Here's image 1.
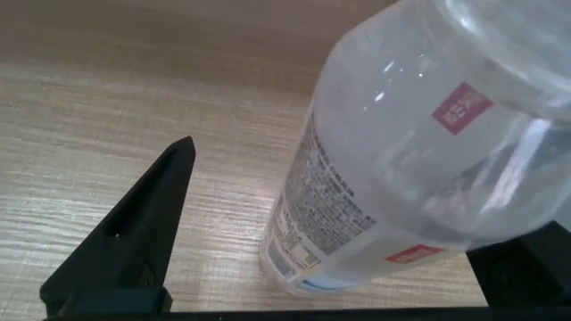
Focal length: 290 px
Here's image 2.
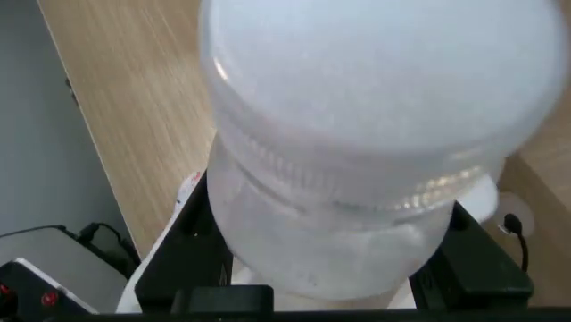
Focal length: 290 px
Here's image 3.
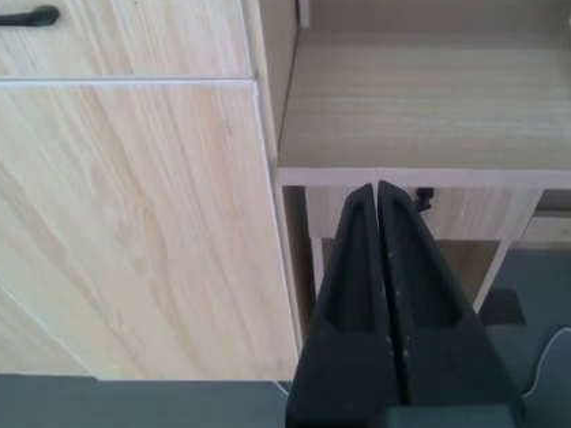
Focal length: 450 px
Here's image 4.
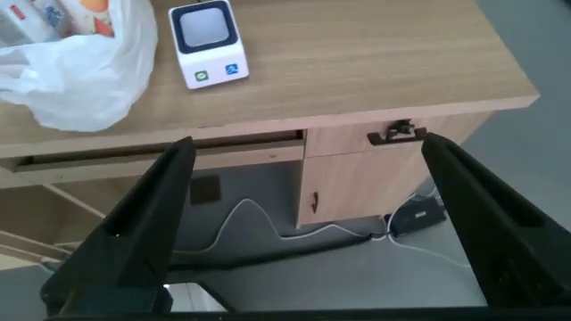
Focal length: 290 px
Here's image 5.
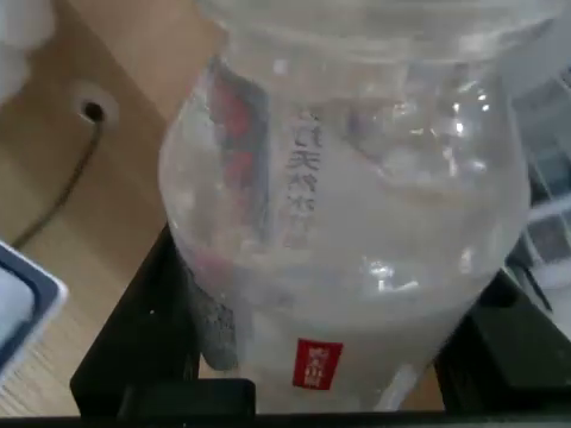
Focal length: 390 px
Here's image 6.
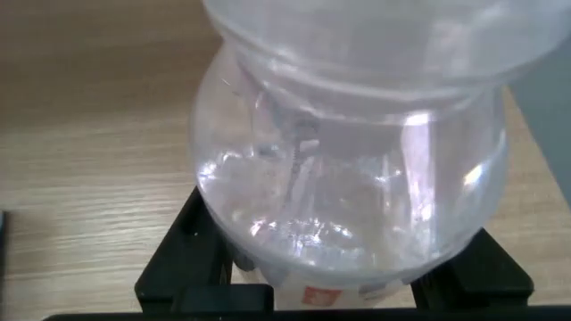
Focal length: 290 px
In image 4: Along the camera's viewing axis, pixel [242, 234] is 94 cm out.
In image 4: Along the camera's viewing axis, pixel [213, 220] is 95 cm out.
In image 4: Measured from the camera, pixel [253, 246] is 93 cm away.
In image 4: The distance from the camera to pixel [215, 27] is 42 cm.
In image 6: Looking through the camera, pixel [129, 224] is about 26 cm away.
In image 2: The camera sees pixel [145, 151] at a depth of 34 cm.
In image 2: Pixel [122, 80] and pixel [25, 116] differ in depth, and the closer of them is pixel [122, 80].
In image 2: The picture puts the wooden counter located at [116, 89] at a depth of 36 cm.
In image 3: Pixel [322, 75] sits 58 cm from the camera.
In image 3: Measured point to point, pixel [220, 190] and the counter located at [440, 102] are 29 cm apart.
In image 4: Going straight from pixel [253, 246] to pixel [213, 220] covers 15 cm.
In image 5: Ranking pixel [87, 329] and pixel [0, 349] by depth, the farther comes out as pixel [87, 329].
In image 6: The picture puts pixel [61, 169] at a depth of 28 cm.
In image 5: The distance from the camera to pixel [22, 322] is 26 cm.
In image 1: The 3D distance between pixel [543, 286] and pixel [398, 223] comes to 4 cm.
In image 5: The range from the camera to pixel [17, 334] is 26 cm.
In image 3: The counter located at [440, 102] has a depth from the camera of 53 cm.
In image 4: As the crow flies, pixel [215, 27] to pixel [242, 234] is 68 cm.
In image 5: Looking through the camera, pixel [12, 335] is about 25 cm away.
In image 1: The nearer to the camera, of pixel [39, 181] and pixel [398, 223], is pixel [398, 223].
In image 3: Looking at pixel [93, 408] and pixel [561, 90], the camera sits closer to pixel [561, 90].
